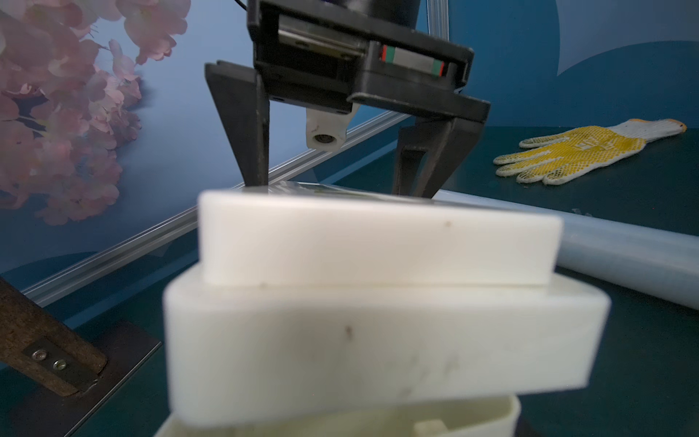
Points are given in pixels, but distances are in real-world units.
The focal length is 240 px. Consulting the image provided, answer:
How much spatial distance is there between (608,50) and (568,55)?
5.4 centimetres

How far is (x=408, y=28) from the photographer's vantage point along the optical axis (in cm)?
8.7

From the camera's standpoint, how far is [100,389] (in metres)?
0.28

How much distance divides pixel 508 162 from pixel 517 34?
0.31m

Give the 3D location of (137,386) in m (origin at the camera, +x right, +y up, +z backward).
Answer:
(-0.231, -0.161, -0.269)

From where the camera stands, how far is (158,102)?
39.7cm

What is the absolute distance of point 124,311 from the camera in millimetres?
395

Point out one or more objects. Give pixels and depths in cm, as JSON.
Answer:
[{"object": "plastic wrap roll", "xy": [624, 261], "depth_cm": 19.5}, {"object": "yellow glove", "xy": [579, 152], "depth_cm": 33.5}]

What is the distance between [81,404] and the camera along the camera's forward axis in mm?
269

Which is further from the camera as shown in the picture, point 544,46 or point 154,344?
point 544,46

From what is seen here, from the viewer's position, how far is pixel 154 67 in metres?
0.38

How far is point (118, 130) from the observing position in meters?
0.38

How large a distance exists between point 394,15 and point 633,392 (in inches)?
9.73

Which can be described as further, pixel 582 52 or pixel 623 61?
pixel 582 52

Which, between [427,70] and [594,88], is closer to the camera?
[427,70]

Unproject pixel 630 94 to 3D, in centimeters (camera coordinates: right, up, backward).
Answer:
(46.4, 20.9, -39.8)

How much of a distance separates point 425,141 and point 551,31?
55.5 cm

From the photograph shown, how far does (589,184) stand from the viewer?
11.94 inches
